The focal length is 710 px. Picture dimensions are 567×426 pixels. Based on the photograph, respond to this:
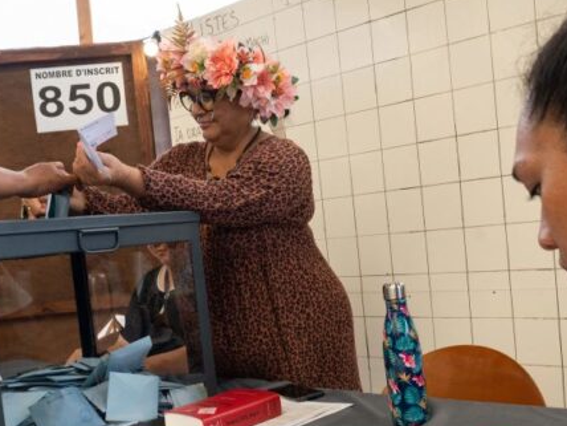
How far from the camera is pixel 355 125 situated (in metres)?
3.30

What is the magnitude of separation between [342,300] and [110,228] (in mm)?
953

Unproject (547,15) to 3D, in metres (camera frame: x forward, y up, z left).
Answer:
(2.55, 0.73, -0.97)

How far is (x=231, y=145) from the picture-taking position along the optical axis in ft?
7.28

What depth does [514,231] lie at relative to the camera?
2.74m

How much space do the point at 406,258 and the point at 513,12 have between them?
3.76 feet

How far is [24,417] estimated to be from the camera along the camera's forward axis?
131 centimetres

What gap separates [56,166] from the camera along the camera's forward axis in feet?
5.65

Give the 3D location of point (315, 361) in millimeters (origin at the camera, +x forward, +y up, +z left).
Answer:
(2058, -428, -95)

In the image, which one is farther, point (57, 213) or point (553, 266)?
point (553, 266)

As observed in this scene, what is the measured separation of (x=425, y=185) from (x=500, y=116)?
468 mm

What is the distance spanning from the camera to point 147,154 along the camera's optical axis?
284cm

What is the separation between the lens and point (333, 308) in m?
2.15

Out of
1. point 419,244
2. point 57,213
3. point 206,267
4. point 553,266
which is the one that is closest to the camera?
point 57,213

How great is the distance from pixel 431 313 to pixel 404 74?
1.05 m

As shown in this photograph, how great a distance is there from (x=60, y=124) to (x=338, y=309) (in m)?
1.36

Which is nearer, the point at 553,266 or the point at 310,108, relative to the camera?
the point at 553,266

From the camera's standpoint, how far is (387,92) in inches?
124

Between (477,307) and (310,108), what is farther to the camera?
(310,108)

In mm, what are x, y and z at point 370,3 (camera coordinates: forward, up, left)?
(3162, 939, -390)

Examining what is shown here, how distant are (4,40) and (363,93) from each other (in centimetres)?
240

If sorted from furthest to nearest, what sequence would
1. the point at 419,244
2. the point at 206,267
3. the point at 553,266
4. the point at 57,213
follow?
the point at 419,244 > the point at 553,266 > the point at 206,267 > the point at 57,213

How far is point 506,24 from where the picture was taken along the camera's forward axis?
2.69 metres
